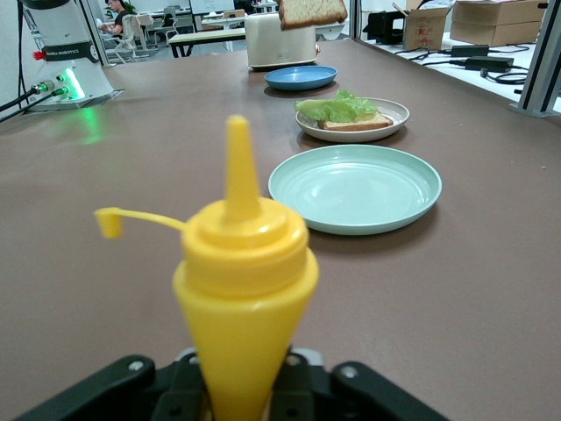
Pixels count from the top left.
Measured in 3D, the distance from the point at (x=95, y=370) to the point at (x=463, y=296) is 11.3 in.
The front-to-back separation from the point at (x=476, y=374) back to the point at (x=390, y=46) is 45.8 in.
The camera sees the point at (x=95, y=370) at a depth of 9.6 in.
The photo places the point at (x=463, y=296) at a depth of 10.7 in.
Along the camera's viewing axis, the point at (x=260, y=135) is 24.5 in out.
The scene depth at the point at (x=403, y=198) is 15.3 in.
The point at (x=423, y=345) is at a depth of 9.4 in.
